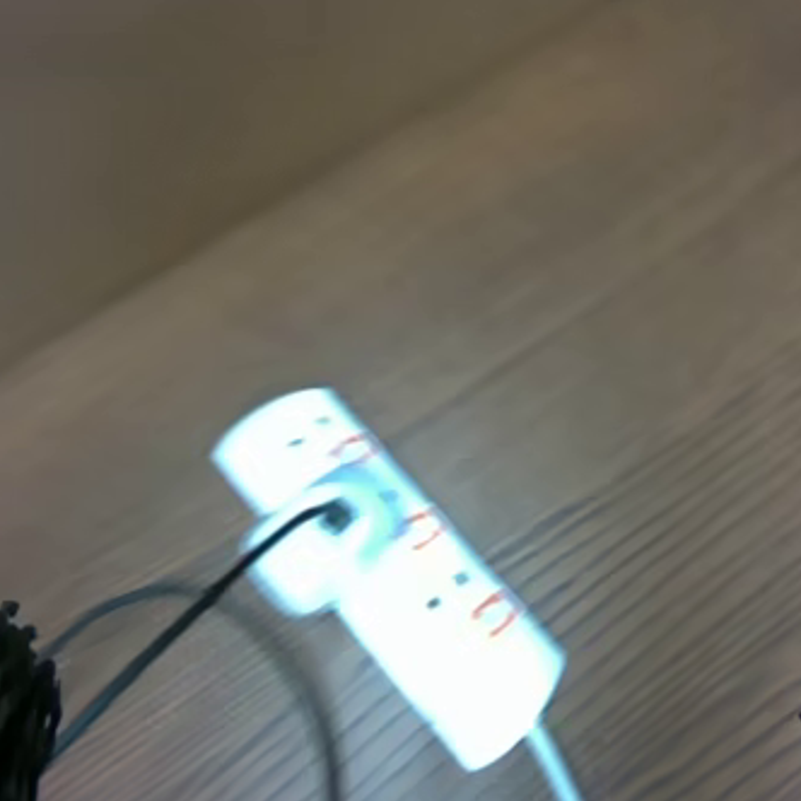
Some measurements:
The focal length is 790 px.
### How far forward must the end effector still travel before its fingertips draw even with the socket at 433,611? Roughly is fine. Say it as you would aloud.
twenty-two centimetres

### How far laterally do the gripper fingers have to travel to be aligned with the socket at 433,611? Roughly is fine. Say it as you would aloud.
one centimetre to the left

